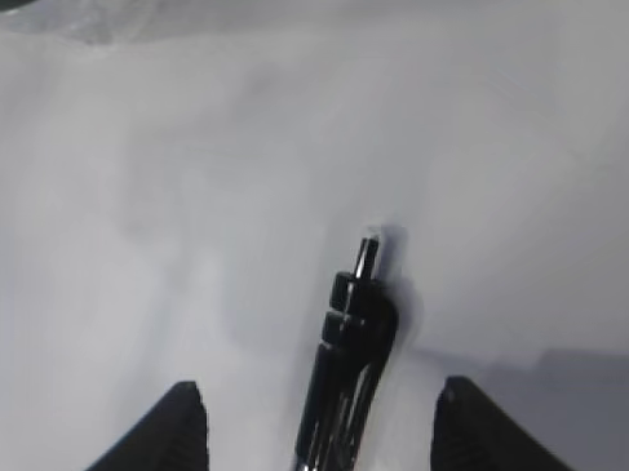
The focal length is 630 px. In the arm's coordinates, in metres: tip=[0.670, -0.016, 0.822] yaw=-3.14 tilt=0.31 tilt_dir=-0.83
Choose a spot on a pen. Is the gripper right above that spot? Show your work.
Pen: pixel (360, 320)
Where the gripper would land: (332, 363)
Gap right in the picture ≈ 0.007 m
Gap up in the picture ≈ 0.009 m
Picture right, in the arm's axes = (cos(yaw), sin(yaw)) = (cos(-3.14), sin(-3.14)) = (-1.000, -0.002)
Picture up, in the arm's axes = (-sin(yaw), cos(yaw)) = (0.002, -1.000)
Move = gap right × picture right + gap up × picture up = 0.007 × (-1.000, -0.002) + 0.009 × (0.002, -1.000) = (-0.007, -0.009) m
Target = tip + move = (0.670, -0.016) + (-0.007, -0.009) = (0.663, -0.025) m
Length of the move = √((-0.007)² + (-0.009)²) = 0.011 m
Lined up (within 0.02 m)? 0.011 < 0.02, so yes
